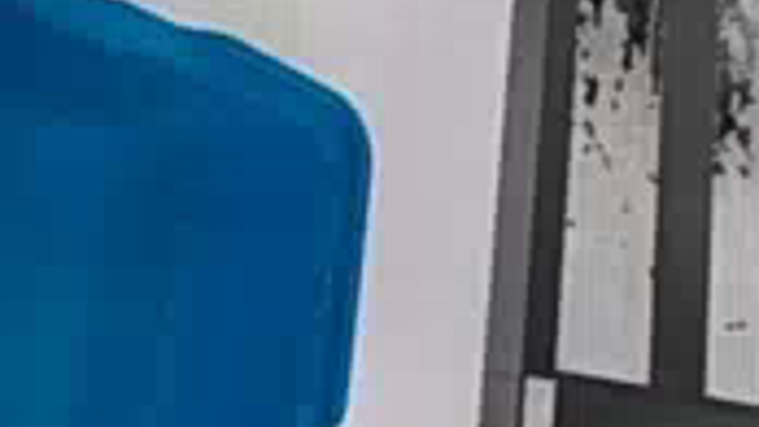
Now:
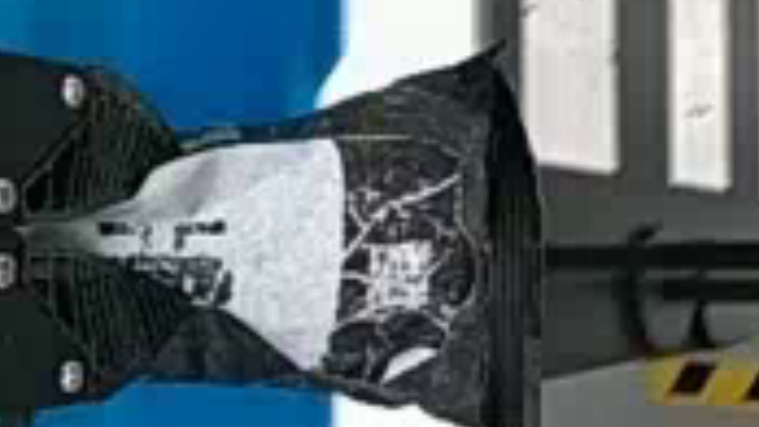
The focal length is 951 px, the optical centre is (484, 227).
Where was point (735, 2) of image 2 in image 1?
out of view
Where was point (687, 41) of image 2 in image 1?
[726, 256]
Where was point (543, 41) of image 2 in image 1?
[581, 253]
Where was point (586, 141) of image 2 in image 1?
[621, 350]
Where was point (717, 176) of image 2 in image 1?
[753, 391]
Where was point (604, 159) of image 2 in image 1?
[637, 370]
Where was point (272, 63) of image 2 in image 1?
[281, 424]
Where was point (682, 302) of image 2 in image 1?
out of view
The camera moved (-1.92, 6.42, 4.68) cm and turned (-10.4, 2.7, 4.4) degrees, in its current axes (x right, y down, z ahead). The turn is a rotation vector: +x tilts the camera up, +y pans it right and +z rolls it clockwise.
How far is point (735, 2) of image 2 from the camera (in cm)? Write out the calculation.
Same point in image 1: out of view, so can't triangulate
Depth by eye ≈ 291.1 cm
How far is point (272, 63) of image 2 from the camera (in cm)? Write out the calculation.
Same point in image 1: (281, 424)
Lens distortion: small
Corrected for the turn = (281, 424) rotated by (10.4, -2.7, -4.4) degrees = (248, 266)
Parallax in y = 266 - 63 = 203 px
Pixels from centre = 266 - 227 = 39 px
Depth = (focal length × move down - pixels from centre × move ahead) / parallax = (951 × 6.42 - 39 × 4.68) / 203 = (6105.42 - 182.52) / 203 = 5922.9 / 203 = 29.2 cm
